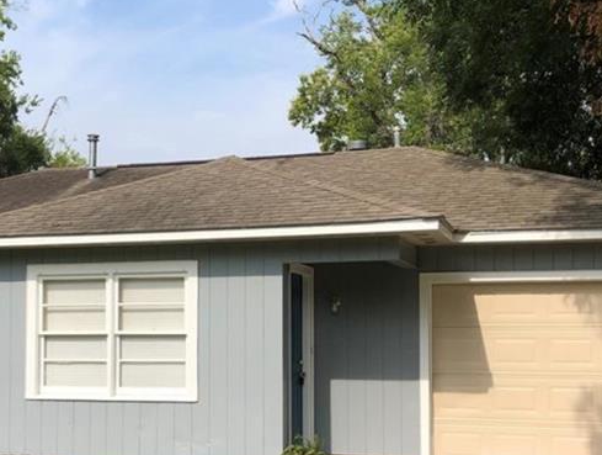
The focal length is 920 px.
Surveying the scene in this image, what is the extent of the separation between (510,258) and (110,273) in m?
4.25

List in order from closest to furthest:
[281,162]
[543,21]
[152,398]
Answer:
1. [152,398]
2. [543,21]
3. [281,162]

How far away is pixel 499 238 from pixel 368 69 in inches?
938

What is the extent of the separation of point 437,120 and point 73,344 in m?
23.1

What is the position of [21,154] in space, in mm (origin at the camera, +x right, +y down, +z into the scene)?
(-9615, -2525, 31268)

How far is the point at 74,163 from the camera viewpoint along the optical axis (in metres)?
44.1

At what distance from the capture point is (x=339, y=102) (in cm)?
3416

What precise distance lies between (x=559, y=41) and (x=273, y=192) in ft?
14.5

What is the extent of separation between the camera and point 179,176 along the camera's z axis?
11265mm

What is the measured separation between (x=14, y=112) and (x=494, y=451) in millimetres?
27705

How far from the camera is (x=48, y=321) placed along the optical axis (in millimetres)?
9932

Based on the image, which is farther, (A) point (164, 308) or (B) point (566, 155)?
(B) point (566, 155)

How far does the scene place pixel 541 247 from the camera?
1000 centimetres

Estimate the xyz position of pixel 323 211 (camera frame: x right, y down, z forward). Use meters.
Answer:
(0.20, -0.15, 9.18)

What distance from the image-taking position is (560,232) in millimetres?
9521

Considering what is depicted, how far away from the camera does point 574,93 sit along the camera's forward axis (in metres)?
14.6

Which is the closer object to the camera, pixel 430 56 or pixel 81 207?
pixel 81 207

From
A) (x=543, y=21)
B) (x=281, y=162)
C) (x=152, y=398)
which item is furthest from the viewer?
(x=281, y=162)

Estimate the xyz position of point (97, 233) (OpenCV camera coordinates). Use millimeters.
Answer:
(-2107, 59, 9450)

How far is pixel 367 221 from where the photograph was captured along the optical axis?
8819 millimetres

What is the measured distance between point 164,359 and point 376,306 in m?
2.48

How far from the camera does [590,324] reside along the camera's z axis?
9.95 m

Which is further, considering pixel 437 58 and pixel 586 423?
pixel 437 58
